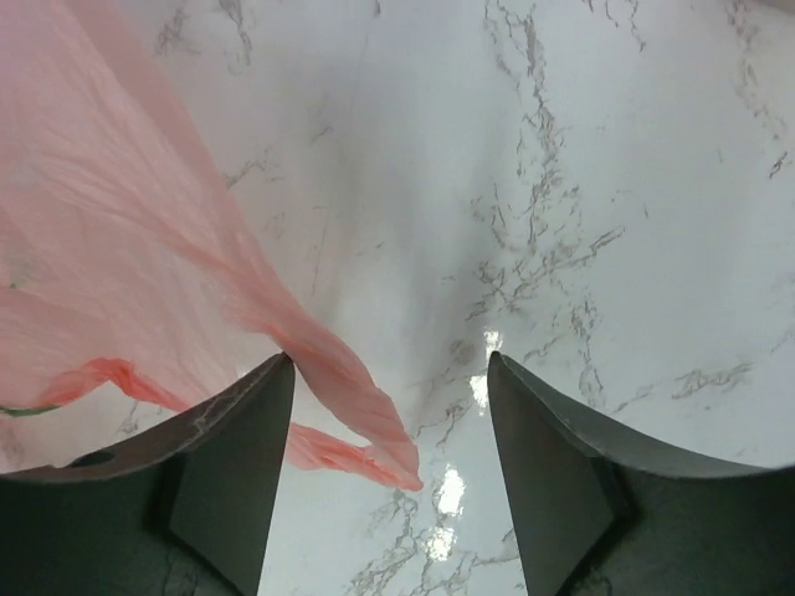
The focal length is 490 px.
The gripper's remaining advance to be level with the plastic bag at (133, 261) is 9.1 cm.
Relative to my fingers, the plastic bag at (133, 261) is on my left.
